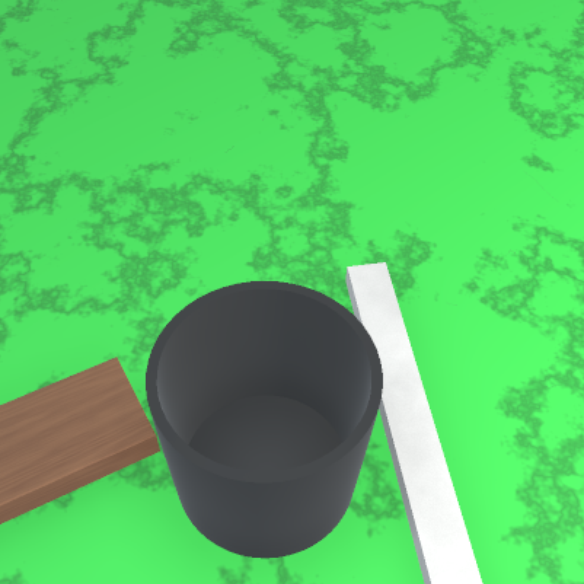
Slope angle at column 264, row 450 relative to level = 0°
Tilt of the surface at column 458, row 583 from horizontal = 0°
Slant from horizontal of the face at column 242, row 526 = 88°
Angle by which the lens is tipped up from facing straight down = 38°
